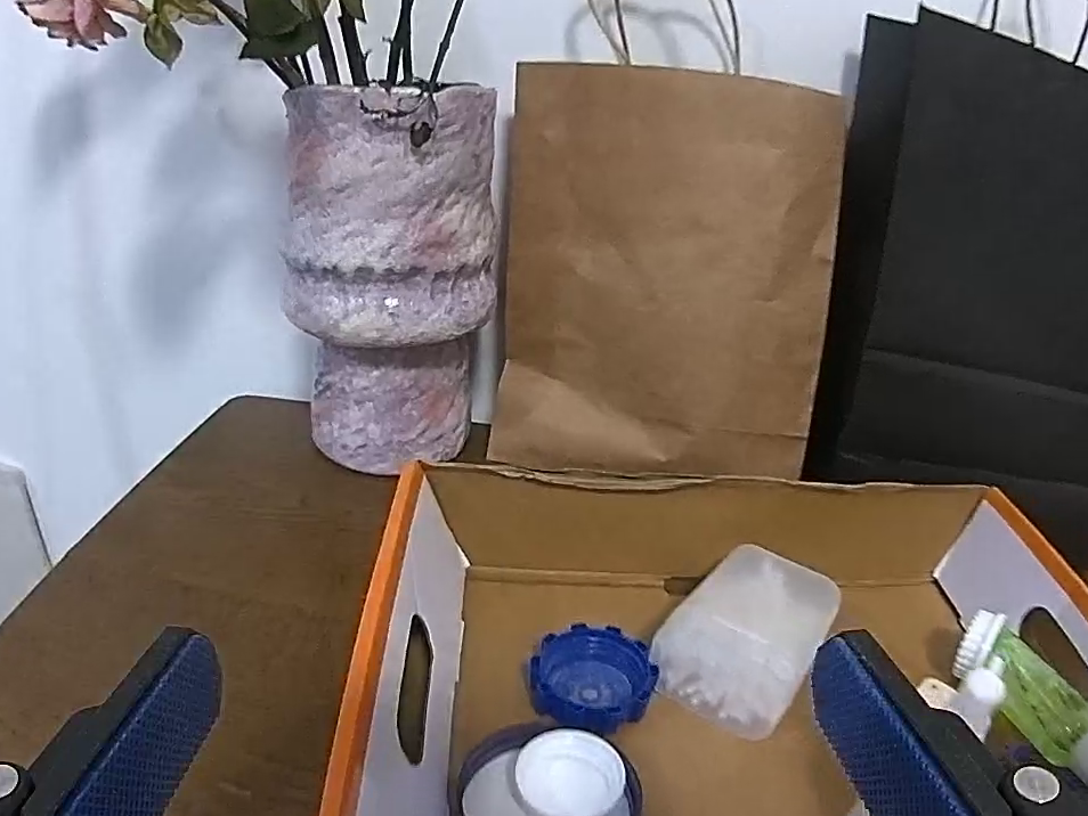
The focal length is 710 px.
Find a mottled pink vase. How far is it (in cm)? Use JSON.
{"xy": [395, 230], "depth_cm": 35.3}
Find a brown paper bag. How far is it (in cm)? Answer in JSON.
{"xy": [674, 200], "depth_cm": 38.3}
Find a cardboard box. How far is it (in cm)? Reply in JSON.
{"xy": [490, 555], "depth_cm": 34.8}
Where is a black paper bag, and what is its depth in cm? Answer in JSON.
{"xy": [1022, 230], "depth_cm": 30.6}
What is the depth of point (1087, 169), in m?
0.281
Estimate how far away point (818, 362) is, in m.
0.397
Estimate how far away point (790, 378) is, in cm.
40.1
